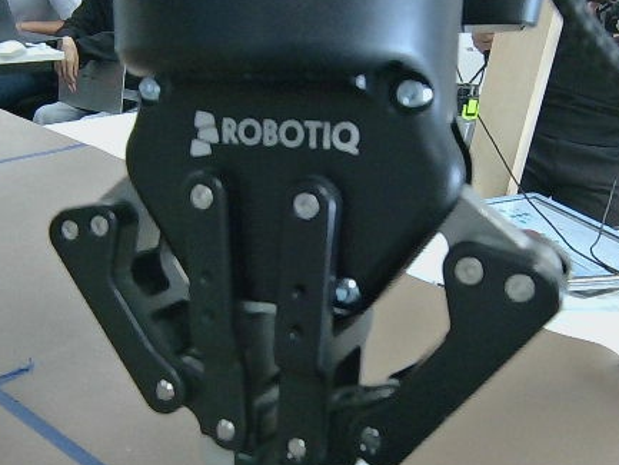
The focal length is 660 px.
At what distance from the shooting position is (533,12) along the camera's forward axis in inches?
8.53

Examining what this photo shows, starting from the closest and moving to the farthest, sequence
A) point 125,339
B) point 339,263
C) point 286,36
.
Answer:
point 286,36
point 339,263
point 125,339

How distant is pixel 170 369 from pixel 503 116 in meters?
1.152

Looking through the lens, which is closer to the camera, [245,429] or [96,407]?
[245,429]

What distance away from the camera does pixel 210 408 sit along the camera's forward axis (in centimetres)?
16.0

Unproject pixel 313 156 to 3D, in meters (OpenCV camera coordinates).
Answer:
(0.001, -0.016, 0.136)

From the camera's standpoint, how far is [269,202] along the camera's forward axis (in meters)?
0.143

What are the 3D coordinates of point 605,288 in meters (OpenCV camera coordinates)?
(0.411, 0.078, 0.910)

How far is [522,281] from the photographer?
12.2 cm

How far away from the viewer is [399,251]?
0.136 metres

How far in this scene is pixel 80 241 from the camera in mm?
163

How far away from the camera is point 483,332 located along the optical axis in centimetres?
12.7

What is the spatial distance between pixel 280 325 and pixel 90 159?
2.795ft

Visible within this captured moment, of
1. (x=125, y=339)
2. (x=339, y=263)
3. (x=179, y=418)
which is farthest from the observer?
(x=179, y=418)

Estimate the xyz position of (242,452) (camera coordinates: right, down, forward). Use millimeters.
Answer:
(-16, 53, 158)

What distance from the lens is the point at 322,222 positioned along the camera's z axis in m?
0.133

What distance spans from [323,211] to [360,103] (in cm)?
2.2

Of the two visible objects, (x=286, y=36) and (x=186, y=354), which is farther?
(x=186, y=354)

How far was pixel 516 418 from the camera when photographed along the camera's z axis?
0.510m

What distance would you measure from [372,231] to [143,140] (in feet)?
0.186

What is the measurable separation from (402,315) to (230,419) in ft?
1.620

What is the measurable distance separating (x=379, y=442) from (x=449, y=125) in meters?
0.069

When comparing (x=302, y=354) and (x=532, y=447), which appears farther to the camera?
(x=532, y=447)
